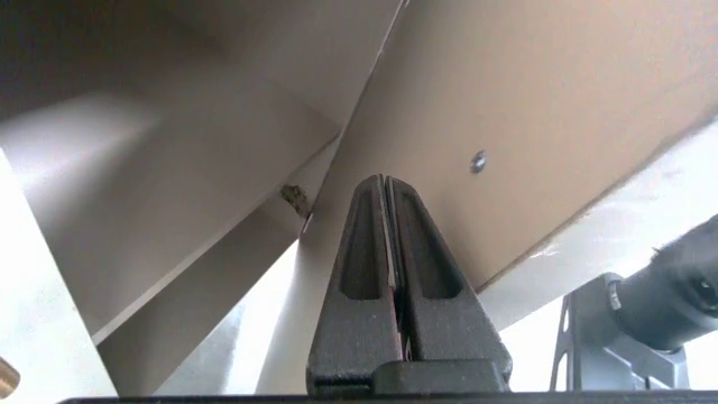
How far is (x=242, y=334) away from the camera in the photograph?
2.176 ft

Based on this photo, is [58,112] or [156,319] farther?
[156,319]

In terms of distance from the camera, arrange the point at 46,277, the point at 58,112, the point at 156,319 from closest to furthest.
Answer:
the point at 46,277, the point at 58,112, the point at 156,319

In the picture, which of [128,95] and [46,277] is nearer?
[46,277]

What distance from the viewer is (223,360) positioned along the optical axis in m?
0.63

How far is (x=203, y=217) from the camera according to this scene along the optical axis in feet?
1.11

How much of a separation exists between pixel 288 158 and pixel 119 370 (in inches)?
13.42

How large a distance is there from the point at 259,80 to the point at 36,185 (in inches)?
10.87

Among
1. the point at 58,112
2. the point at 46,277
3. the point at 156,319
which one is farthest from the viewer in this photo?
the point at 156,319

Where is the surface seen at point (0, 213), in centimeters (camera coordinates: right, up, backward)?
(-11.4, -0.2, -11.6)

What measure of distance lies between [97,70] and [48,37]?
0.07 metres

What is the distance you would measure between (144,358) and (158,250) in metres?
0.25

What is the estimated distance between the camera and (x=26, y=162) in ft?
1.01

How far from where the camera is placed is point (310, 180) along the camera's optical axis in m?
0.57

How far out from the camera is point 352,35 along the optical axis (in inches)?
16.17

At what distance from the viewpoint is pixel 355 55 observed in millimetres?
424

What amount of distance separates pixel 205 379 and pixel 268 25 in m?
0.55

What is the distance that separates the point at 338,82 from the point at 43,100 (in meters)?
0.30

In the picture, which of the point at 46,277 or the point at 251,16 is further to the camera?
the point at 251,16

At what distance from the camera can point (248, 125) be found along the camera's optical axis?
1.414ft

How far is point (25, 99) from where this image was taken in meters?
0.35

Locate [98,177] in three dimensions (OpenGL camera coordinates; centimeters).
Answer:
(-23.3, 2.6, -32.4)

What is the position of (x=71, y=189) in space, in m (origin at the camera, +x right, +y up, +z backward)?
(-0.246, 0.016, -0.310)
